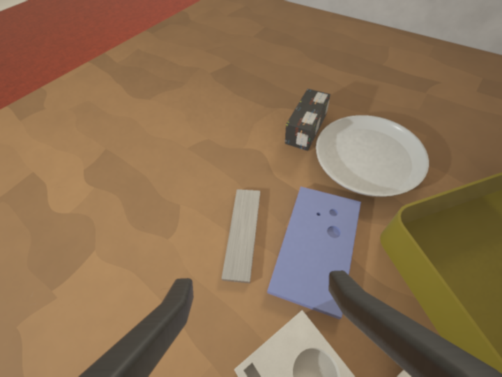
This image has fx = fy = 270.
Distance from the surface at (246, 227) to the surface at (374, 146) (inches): 9.2 inches
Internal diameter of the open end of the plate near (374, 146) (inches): 5.8 inches
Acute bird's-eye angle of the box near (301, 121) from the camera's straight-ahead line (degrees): 31°
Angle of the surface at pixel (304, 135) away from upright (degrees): 0°
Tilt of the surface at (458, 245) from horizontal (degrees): 0°
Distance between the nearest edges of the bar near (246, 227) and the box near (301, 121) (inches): 3.9 inches
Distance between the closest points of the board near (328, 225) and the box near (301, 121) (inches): 2.9 inches
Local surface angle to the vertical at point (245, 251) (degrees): 90°
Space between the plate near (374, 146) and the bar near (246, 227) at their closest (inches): 3.6 inches
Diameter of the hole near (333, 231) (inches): 0.6 inches
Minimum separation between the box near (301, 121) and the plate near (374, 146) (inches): 0.3 inches
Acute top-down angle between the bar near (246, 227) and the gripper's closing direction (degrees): 80°
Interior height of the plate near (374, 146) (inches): 0.5 inches
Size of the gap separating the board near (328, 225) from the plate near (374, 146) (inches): 0.4 inches
